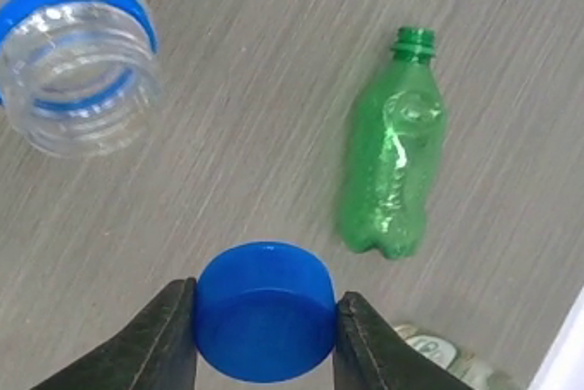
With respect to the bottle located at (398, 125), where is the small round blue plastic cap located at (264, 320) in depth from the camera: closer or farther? closer
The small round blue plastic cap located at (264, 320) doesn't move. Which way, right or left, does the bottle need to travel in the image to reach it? left
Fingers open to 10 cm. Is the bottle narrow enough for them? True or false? true
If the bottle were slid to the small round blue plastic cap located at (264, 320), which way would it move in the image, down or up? down
